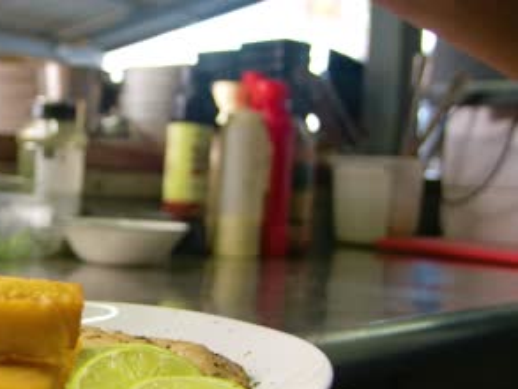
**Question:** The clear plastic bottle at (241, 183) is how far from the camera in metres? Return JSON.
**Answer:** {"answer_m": 1.3}

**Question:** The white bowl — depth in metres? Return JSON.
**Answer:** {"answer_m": 1.2}

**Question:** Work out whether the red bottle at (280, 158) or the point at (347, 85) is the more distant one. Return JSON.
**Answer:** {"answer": "point at (347, 85)"}

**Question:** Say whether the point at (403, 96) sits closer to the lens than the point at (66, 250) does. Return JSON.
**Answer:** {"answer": false}

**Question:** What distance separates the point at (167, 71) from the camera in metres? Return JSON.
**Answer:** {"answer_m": 1.5}

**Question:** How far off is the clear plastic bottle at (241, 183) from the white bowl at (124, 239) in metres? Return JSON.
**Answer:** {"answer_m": 0.2}

